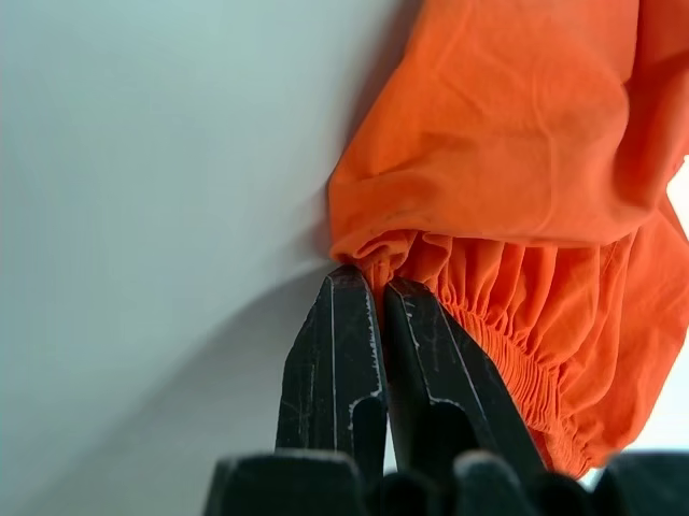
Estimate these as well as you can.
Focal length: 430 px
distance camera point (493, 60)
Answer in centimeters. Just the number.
9.7
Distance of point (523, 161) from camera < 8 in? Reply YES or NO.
YES
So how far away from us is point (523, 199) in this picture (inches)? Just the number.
3.9
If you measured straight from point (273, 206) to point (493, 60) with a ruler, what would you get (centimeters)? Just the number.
6.1
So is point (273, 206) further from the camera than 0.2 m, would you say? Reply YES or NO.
NO
